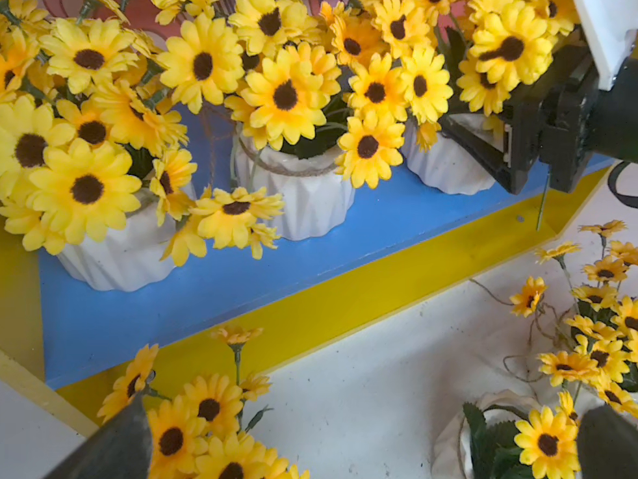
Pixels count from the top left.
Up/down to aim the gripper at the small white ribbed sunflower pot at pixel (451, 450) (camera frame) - Down
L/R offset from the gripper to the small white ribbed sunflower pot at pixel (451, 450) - Right by 6.9 cm
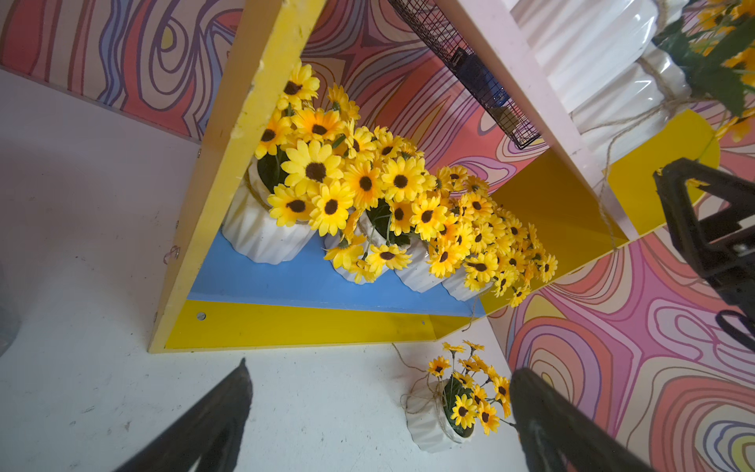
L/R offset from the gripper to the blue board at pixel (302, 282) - Left by 8.5 cm
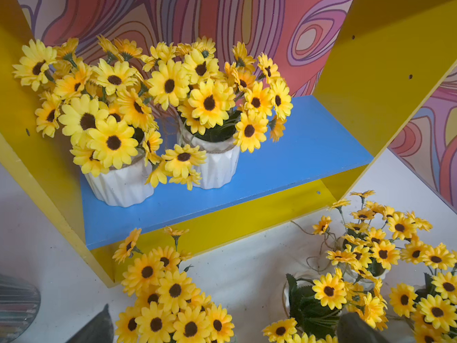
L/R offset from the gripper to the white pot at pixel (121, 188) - Left by 12.3 cm
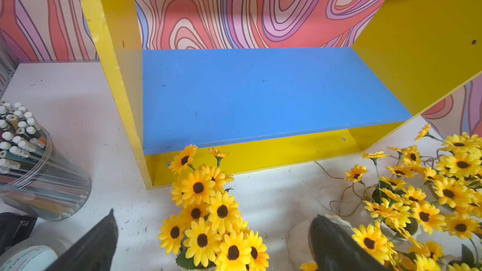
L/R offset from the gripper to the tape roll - Left by 26.1 cm
